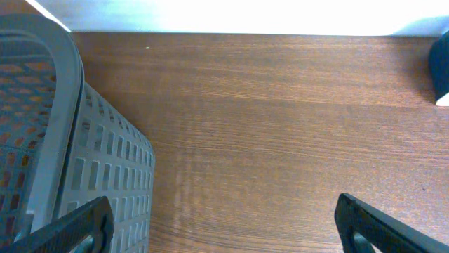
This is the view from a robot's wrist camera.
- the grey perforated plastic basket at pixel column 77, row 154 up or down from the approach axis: Down
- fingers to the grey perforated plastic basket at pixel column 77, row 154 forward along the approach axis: 9cm
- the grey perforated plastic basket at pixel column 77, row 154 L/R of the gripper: Left
